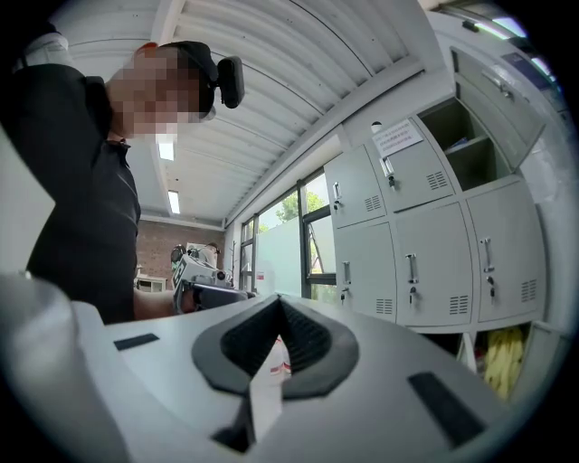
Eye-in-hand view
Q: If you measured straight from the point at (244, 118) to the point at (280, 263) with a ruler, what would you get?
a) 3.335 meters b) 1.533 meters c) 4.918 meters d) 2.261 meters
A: d)
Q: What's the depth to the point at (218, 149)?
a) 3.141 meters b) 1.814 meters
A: b)
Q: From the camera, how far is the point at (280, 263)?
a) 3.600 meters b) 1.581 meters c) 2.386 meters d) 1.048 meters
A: c)
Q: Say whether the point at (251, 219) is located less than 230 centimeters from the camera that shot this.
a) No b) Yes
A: a)
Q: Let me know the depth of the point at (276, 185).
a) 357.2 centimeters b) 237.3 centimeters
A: b)
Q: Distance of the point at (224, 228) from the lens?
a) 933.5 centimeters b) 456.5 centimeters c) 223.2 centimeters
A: b)
